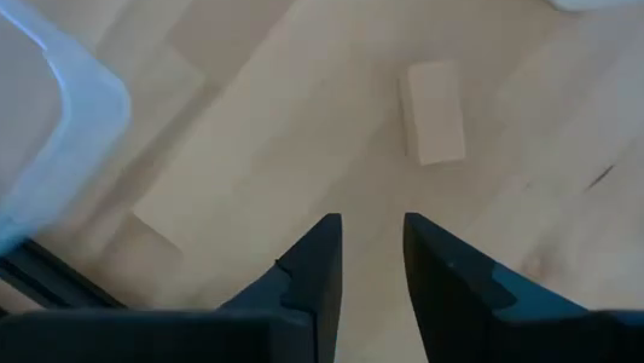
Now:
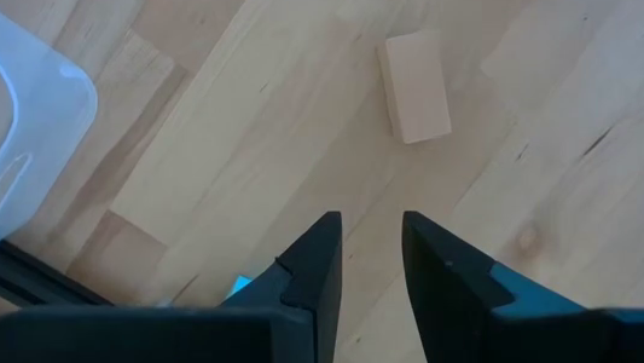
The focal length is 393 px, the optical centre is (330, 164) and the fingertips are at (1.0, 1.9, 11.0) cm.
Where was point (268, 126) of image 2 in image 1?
[289, 142]
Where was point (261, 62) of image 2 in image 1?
[287, 81]
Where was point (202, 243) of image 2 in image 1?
[218, 251]
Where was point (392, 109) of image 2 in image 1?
[409, 132]
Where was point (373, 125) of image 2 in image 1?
[391, 147]
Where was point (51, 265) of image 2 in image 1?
[71, 266]
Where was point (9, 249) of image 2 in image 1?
[35, 248]
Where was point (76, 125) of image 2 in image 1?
[109, 129]
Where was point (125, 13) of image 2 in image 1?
[162, 29]
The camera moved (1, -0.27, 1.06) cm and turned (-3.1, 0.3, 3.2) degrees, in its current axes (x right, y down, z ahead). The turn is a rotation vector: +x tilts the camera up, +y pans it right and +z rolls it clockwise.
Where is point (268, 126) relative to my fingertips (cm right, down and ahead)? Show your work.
Same point in image 1: (289, 142)
Lens distortion: small
Without the rotation = (289, 142) rotated by (3.1, -0.3, -3.2) degrees = (285, 123)
Parallax in x = 285 - 268 = 17 px
Pixels from centre = 285 - 330 = -45 px
Depth = (focal length * move right - pixels from centre * move ahead) / parallax = (393 * 1 - (-45) * 1.06) / 17 = (393 - (-47.7)) / 17 = 440.7 / 17 = 25.9 cm
Right of the camera = (x - centre x) * depth / focal length = (268 - 330) * 25.9 / 393 = -4.1 cm
Down from the camera = (y - centre y) * depth / focal length = (126 - 164) * 25.9 / 393 = -2.5 cm
Offset = (right, down, depth) - fingertips = (-4.1, -2.5, 25.9) - (1.0, 1.9, 11.0) = (-5.1, -4.4, 14.9) cm
Between the fingers? no
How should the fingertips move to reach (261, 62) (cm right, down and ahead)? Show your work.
Same point in image 1: (287, 81)
Lens distortion: small
Without the rotation = (287, 81) rotated by (3.1, -0.3, -3.2) degrees = (279, 61)
Parallax in x = 279 - 261 = 18 px
Pixels from centre = 279 - 330 = -51 px
Depth = (focal length * move right - pixels from centre * move ahead) / parallax = (393 * 1 - (-51) * 1.06) / 18 = (393 - (-54.06)) / 18 = 447.06 / 18 = 24.8 cm
Right of the camera = (x - centre x) * depth / focal length = (261 - 330) * 24.8 / 393 = -4.4 cm
Down from the camera = (y - centre y) * depth / focal length = (62 - 164) * 24.8 / 393 = -6.4 cm
Offset = (right, down, depth) - fingertips = (-4.4, -6.4, 24.8) - (1.0, 1.9, 11.0) = (-5.4, -8.3, 13.8) cm
Between the fingers? no
